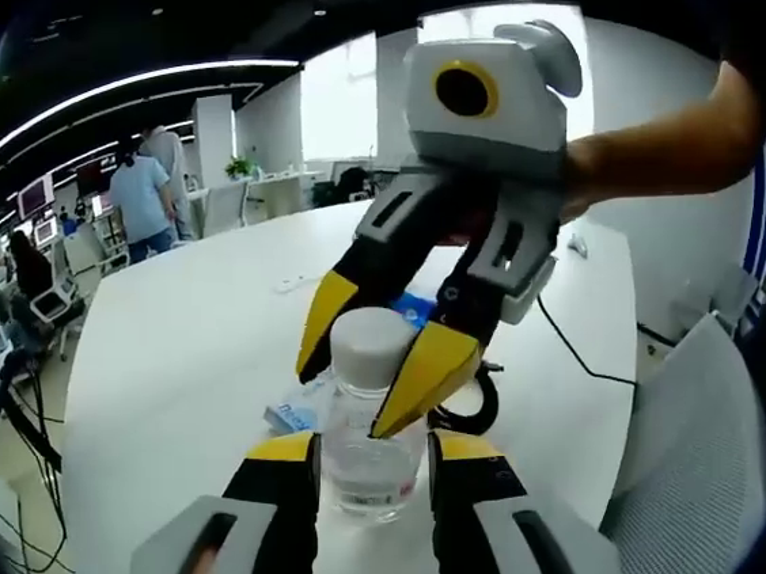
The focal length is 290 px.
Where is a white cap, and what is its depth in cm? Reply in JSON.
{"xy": [371, 338], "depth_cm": 10.2}
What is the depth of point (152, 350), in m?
0.371
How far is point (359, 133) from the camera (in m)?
3.271
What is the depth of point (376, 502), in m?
0.127
